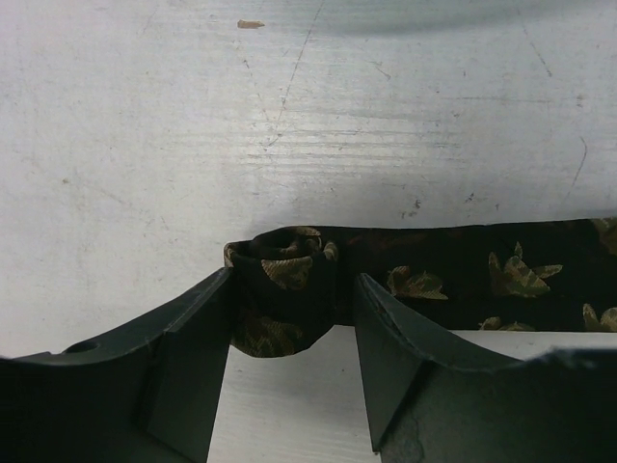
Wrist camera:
Where along the depth axis is point x=158, y=240, counting from the camera?
Options: 2 inches | 8 inches | 4 inches | 14 inches
8 inches
camera to point x=133, y=266 distance pls
Options: 8 inches | 15 inches
8 inches
Estimate how far from the lens point x=141, y=90 is.
Options: 7 inches | 4 inches | 12 inches
7 inches
In this photo, does point x=90, y=100 lie less than 13 inches from the point the shot was taken from?
Options: Yes | No
Yes
